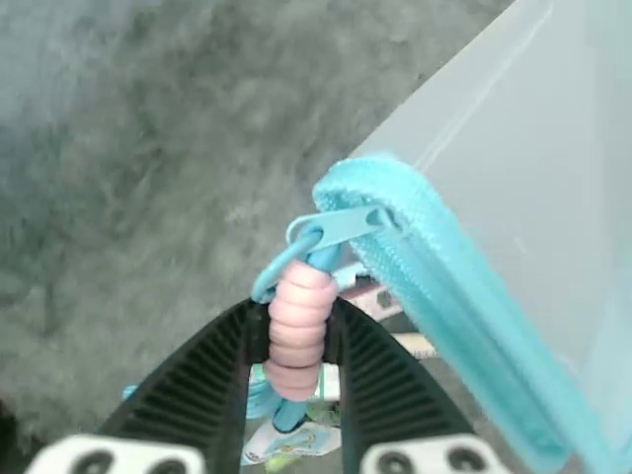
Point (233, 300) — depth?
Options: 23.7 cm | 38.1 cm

23.7 cm

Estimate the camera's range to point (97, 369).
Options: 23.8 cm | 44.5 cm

23.8 cm

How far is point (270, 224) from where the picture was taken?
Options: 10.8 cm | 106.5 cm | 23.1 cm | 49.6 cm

23.1 cm

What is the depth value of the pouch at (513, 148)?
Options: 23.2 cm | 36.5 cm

23.2 cm

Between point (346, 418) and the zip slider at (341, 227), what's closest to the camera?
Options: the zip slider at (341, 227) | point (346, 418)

point (346, 418)

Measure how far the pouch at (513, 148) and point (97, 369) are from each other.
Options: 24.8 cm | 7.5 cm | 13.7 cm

24.8 cm

